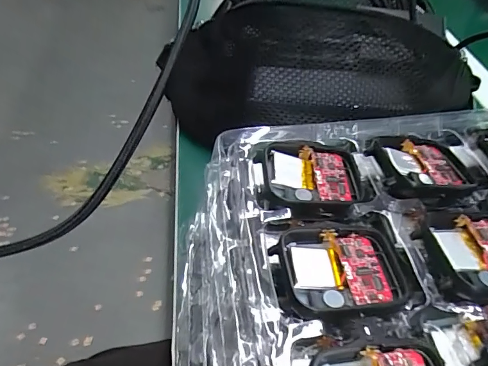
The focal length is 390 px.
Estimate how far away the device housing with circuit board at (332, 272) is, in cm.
14.3
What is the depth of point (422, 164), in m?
0.176
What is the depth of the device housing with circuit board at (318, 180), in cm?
17.3
